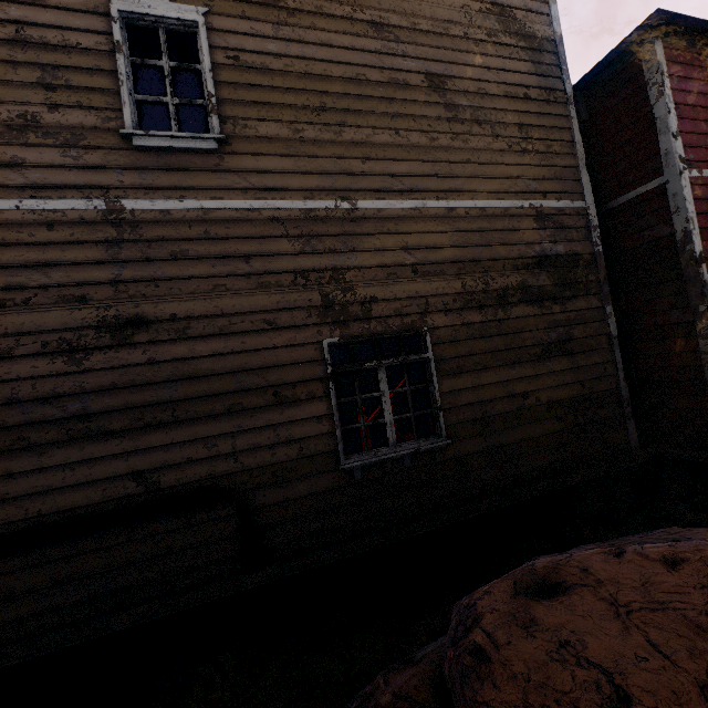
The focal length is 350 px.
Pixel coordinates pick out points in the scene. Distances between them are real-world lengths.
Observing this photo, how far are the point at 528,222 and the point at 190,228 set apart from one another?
15.3 ft

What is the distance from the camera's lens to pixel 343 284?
14.3 feet

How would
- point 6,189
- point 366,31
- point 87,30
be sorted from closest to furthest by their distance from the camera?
point 6,189 → point 87,30 → point 366,31

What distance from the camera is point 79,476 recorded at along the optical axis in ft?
11.1

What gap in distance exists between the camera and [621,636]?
58.3 inches

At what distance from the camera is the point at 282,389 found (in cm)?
402

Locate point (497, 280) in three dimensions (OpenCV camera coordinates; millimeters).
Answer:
(2033, -1044, 5023)

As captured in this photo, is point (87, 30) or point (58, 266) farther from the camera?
point (87, 30)

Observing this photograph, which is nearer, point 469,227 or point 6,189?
point 6,189

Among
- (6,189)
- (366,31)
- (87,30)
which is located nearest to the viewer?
(6,189)

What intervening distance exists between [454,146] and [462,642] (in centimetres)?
551

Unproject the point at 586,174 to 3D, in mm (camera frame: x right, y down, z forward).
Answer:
(3757, -2900, 5711)

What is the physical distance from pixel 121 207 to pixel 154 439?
2.43 m

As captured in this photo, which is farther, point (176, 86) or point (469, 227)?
point (176, 86)

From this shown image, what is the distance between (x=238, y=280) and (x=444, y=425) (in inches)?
121

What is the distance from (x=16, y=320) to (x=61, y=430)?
1.12 metres

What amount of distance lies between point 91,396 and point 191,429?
0.99m

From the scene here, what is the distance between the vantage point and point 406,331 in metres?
4.50

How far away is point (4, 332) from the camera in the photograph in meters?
3.30

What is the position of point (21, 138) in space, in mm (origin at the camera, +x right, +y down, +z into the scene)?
(-3268, -2115, 3480)

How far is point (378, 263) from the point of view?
4.50m

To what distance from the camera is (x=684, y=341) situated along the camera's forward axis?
5199 mm

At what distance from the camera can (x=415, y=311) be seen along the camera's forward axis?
4.60 metres
